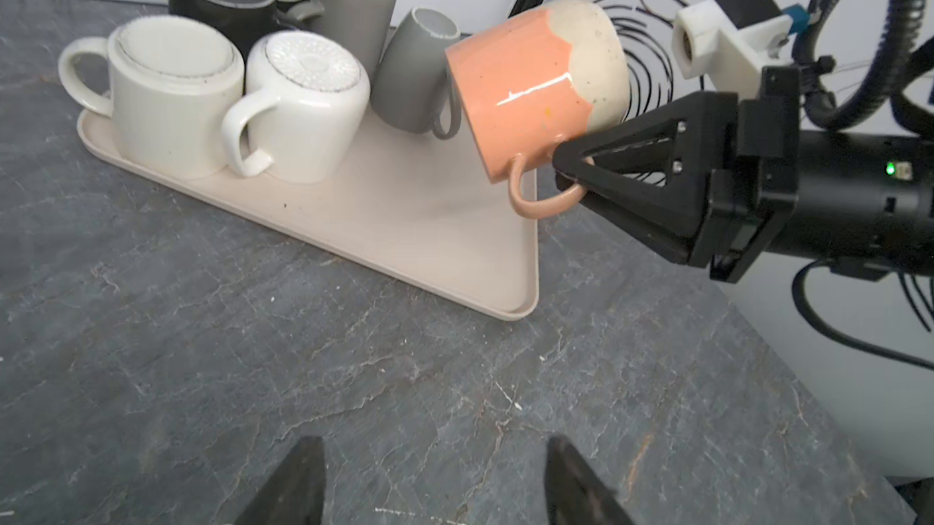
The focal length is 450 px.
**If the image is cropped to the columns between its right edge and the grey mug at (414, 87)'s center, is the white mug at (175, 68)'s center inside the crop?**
no

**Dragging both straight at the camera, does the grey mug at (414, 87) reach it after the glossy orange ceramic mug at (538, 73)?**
yes

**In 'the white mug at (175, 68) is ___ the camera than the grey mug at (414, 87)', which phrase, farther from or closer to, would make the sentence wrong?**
farther from

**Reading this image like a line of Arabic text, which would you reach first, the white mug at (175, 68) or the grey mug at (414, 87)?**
the grey mug

